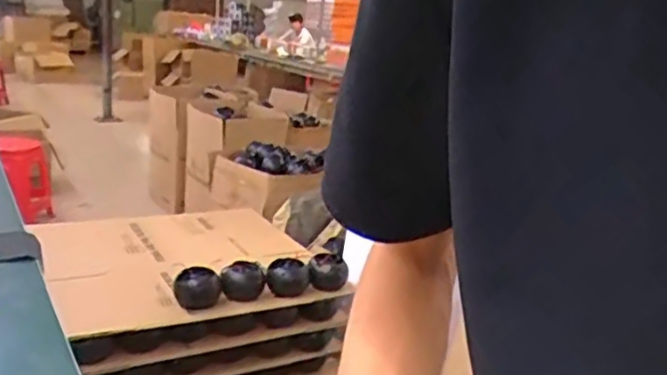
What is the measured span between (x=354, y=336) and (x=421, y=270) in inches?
2.44

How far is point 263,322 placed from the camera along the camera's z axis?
72.96 inches

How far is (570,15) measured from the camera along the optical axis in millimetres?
234

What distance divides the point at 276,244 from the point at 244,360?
2.058 feet

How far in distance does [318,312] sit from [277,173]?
2.491ft

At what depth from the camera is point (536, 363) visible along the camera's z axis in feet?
0.780

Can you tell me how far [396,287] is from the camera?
1.442 ft

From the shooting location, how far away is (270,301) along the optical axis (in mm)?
1844

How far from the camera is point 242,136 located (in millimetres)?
2841

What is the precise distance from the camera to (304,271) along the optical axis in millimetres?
1872

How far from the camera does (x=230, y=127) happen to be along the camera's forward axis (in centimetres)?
287.5

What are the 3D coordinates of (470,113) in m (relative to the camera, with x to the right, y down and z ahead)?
(0.052, -0.028, 0.252)

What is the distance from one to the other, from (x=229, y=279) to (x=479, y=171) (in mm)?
1605

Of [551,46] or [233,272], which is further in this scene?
[233,272]

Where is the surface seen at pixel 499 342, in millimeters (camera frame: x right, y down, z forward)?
(62, 58, 249)

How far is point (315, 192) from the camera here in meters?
2.591

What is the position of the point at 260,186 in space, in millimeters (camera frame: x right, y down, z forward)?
(-272, -5, 2464)

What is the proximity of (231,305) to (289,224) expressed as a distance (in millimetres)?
770

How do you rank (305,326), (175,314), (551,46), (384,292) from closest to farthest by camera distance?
(551,46) < (384,292) < (175,314) < (305,326)

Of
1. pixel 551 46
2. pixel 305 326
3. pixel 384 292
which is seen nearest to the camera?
pixel 551 46

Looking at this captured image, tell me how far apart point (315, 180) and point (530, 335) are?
2422 millimetres

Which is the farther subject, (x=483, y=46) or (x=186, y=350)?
(x=186, y=350)

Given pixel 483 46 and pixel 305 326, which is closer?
pixel 483 46
